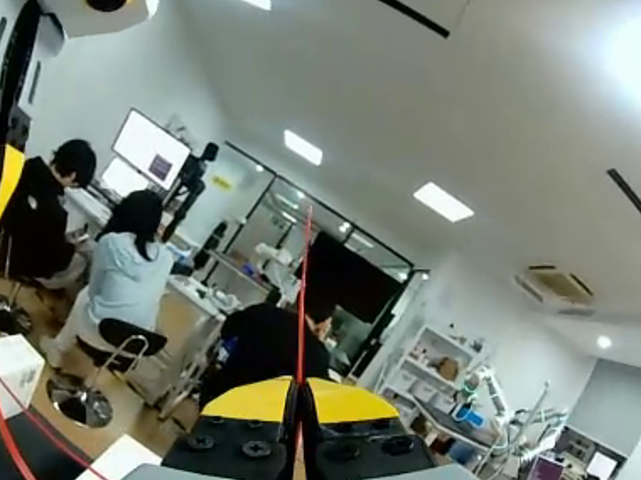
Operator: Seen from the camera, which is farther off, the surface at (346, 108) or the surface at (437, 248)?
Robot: the surface at (437, 248)
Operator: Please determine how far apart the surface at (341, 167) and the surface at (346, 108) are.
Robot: around 1.58 m
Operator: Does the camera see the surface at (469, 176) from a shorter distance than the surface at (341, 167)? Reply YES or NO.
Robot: YES
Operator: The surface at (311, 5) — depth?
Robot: around 2.01 m
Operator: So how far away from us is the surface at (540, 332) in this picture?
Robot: around 4.50 m
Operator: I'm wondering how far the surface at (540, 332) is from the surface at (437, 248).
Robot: around 2.13 m
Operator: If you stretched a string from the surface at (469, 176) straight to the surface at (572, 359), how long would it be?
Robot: around 3.99 m
